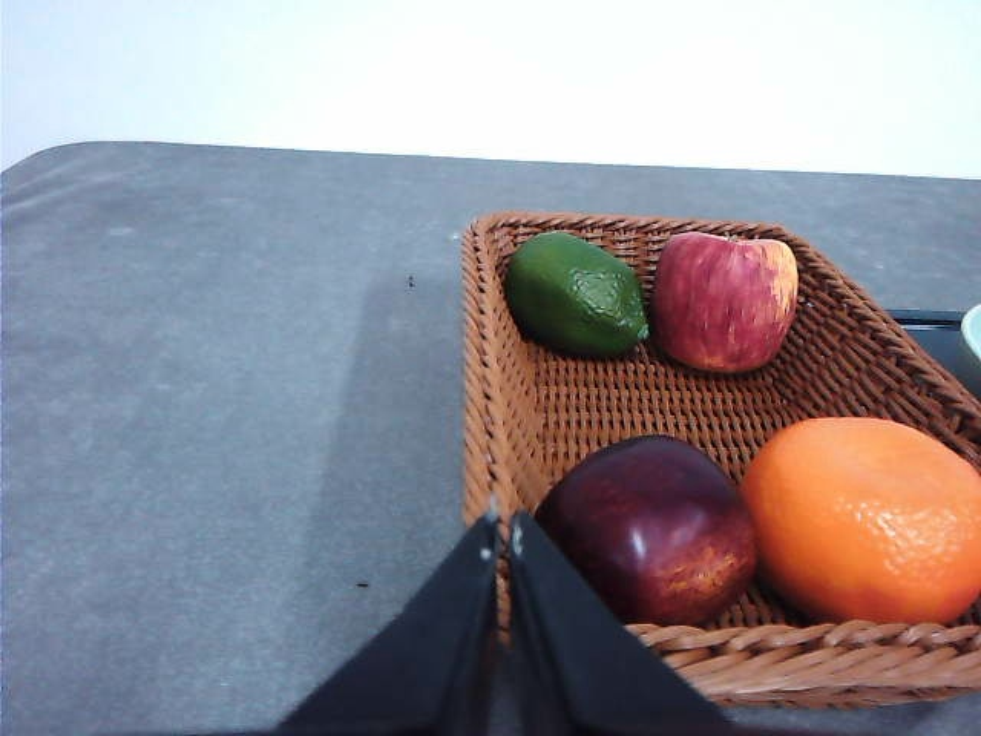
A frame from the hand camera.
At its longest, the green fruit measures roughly 79 millimeters.
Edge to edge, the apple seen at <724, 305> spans 67 millimeters.
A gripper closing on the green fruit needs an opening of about 56 millimeters.
